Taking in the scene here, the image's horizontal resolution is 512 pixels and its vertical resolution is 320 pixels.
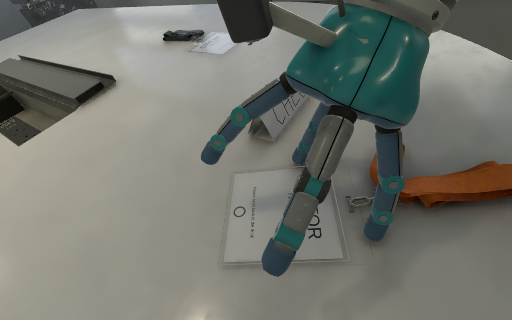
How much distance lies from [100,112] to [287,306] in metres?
0.45

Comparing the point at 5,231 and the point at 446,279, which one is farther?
the point at 5,231

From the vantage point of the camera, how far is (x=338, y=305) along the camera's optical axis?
17.5cm

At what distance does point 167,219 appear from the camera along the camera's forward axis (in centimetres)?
25.5

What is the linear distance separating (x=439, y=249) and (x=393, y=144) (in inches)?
3.75

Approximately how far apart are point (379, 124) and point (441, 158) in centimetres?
15.2

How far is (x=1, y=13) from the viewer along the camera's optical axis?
8.890 ft

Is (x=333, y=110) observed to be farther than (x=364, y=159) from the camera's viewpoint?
No

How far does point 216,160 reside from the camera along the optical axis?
0.667ft

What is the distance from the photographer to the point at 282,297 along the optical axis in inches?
7.28

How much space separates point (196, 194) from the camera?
0.888 feet

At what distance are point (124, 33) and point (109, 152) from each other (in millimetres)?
627

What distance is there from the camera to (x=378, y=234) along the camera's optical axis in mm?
189

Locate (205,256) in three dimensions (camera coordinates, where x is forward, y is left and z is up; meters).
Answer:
(0.219, 0.045, -0.085)

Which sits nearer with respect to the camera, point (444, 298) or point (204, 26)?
point (444, 298)

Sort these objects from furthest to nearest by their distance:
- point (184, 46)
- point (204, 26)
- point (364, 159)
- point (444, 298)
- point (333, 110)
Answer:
point (204, 26)
point (184, 46)
point (364, 159)
point (444, 298)
point (333, 110)

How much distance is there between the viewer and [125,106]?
44.6cm

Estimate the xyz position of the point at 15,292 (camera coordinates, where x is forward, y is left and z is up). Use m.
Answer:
(0.231, 0.223, -0.123)

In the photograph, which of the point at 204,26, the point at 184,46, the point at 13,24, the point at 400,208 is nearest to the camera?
the point at 400,208

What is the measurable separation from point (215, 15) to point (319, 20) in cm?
34.3

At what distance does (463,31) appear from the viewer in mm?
1421

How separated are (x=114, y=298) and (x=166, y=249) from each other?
2.11 inches

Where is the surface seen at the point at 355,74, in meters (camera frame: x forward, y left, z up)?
(0.122, -0.049, 0.042)
